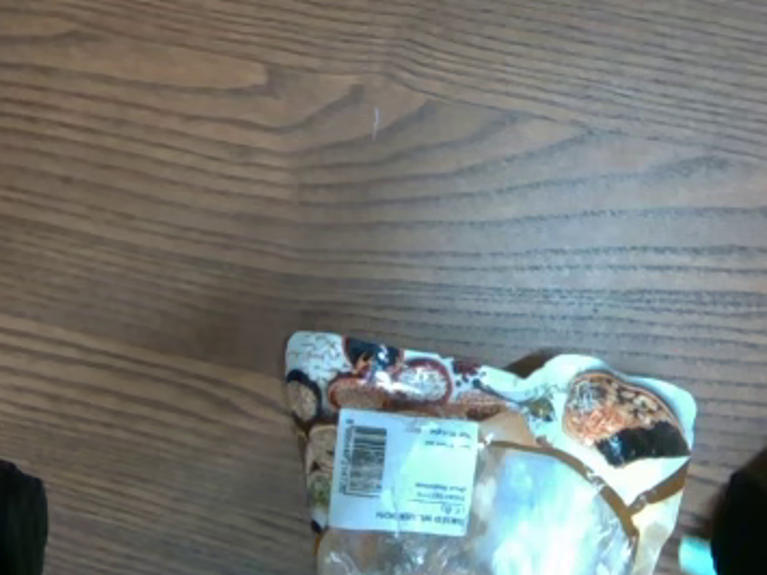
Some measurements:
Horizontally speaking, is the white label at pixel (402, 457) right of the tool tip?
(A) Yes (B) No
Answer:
(A) Yes
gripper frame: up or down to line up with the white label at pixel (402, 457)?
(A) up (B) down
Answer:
(B) down
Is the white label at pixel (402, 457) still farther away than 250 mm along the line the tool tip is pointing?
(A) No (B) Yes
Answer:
(A) No
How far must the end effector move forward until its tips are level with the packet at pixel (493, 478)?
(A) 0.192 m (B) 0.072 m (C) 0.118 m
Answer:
(C) 0.118 m
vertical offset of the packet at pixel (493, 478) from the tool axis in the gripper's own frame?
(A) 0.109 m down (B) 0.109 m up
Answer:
(A) 0.109 m down
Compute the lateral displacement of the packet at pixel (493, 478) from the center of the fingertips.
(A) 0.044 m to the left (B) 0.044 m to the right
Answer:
(B) 0.044 m to the right
